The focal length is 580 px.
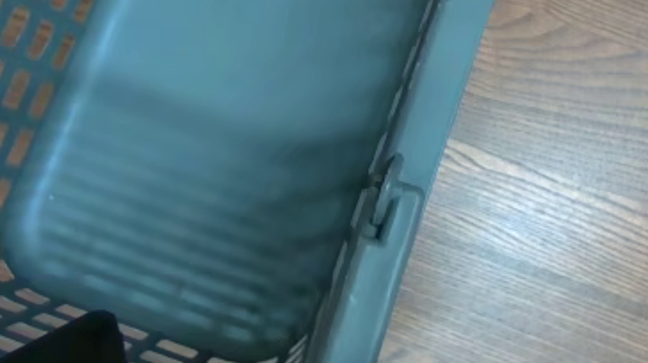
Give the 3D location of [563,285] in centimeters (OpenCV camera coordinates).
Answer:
(18.2, 8.0, 42.3)

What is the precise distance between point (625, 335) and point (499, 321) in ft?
0.319

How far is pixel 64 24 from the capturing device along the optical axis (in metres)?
0.426

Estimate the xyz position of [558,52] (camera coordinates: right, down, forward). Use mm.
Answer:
(187, -103, 435)

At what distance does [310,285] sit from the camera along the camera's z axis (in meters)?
0.425

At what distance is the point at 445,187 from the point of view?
439 millimetres

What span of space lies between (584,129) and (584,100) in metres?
0.023

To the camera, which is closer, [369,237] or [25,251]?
[369,237]

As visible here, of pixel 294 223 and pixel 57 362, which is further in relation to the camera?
pixel 294 223

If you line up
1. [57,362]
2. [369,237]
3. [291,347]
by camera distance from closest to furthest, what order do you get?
[57,362] → [369,237] → [291,347]

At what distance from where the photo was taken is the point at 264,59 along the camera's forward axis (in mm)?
438

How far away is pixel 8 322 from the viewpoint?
0.375 metres

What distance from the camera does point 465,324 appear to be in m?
0.430

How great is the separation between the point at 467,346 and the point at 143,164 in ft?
0.895

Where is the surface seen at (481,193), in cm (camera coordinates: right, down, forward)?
(12.2, 0.9, 43.5)

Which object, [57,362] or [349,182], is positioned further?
[349,182]

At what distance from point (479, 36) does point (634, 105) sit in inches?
12.62

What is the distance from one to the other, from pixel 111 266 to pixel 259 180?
11.9 cm

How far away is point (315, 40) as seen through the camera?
0.434 metres

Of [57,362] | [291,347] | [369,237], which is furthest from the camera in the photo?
[291,347]

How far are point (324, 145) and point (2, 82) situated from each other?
0.208m

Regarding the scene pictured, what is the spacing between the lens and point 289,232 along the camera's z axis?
1.408 feet

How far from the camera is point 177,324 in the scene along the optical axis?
434 millimetres
